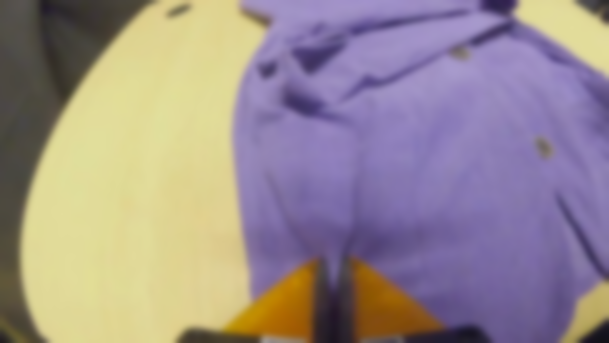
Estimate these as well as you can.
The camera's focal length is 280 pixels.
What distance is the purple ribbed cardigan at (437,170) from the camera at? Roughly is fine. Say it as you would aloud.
Eighteen centimetres

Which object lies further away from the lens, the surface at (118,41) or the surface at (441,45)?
The surface at (118,41)

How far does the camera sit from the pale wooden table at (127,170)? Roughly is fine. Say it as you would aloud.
Twenty-three centimetres

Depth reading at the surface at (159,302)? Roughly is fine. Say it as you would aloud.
Sixteen centimetres

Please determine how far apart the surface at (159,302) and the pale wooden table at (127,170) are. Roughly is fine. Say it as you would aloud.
Fourteen centimetres

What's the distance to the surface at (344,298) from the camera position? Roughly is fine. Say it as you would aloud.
Eleven centimetres

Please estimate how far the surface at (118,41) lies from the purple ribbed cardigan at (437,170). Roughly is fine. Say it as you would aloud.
Sixty-two centimetres

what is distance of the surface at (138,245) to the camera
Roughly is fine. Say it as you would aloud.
Nineteen centimetres

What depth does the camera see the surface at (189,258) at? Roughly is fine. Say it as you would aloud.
Eighteen centimetres

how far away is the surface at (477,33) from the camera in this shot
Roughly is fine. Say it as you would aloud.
Twenty-three centimetres

